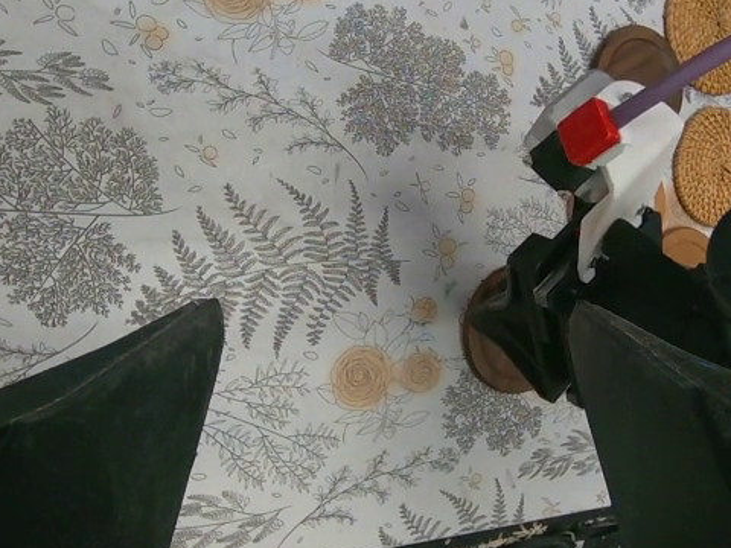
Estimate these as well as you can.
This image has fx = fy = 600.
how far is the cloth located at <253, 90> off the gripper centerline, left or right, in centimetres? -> left 8.2
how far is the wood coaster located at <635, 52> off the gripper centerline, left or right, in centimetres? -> right 17.1
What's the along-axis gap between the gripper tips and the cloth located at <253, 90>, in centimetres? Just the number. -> 19.5
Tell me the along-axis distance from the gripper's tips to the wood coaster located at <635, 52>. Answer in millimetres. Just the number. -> 308
